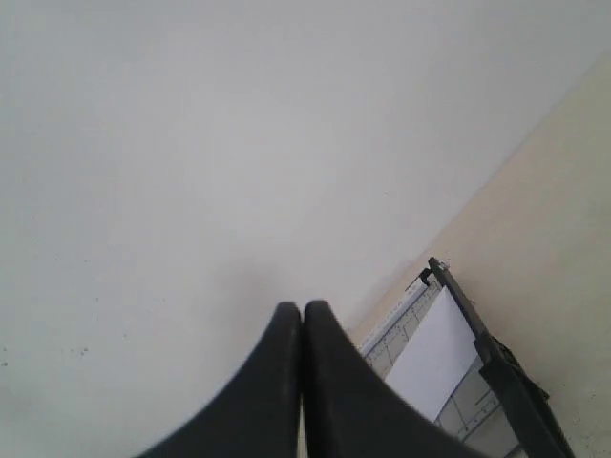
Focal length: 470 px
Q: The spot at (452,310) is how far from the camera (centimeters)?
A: 46.2 centimeters
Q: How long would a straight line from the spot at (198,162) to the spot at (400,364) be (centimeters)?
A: 37.1 centimeters
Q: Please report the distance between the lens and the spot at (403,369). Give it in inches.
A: 18.6 inches
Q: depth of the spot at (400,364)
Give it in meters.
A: 0.483 meters
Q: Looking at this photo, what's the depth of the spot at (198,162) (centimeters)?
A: 65.0 centimeters
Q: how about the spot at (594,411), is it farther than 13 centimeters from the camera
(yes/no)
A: yes
